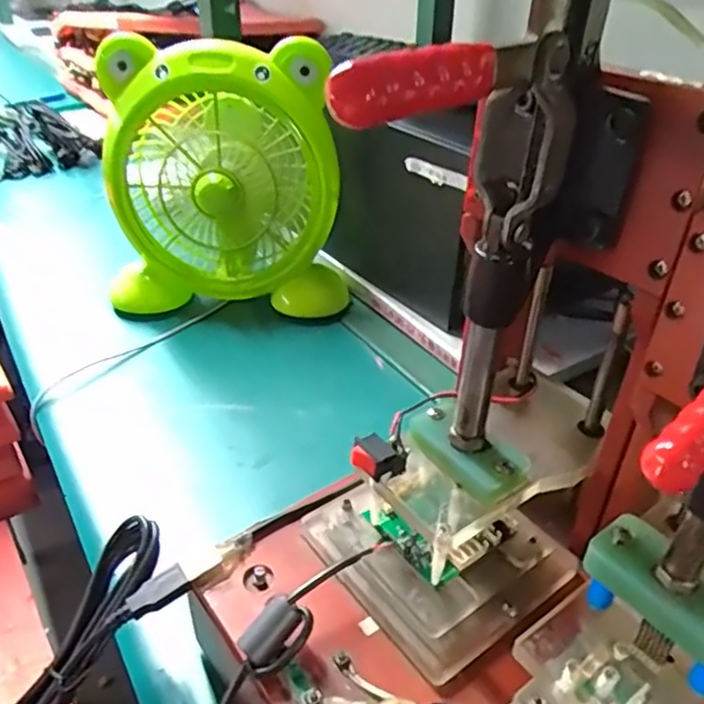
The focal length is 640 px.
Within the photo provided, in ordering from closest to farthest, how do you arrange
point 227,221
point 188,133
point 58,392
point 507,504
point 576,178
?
point 576,178, point 507,504, point 58,392, point 227,221, point 188,133

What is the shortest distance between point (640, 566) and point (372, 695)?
0.426 ft

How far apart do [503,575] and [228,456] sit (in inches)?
14.21

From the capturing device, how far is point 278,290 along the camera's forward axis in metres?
0.71

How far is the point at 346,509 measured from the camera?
0.34 m

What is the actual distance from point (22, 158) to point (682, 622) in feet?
3.93

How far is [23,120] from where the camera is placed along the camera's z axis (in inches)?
45.28

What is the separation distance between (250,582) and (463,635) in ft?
0.37

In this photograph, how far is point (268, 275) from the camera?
692mm

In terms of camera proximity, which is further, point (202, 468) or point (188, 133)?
point (188, 133)

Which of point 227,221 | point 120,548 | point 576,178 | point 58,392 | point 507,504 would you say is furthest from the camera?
point 227,221

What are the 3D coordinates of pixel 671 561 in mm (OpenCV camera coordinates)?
(118, 77, 235)

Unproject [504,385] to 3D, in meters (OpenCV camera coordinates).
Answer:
(0.091, 0.020, 0.381)

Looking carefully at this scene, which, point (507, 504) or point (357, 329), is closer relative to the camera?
point (507, 504)

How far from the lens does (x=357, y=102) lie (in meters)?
0.17

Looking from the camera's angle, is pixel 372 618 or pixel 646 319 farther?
pixel 372 618

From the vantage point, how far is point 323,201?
2.101 feet

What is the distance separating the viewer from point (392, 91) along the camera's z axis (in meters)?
0.17

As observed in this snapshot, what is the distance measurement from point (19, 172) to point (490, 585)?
1037 mm

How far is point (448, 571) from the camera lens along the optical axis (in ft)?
1.03

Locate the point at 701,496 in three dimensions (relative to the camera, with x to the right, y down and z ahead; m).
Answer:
(0.116, 0.048, 0.212)

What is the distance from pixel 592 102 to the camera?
0.23 m

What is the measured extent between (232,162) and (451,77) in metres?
0.53
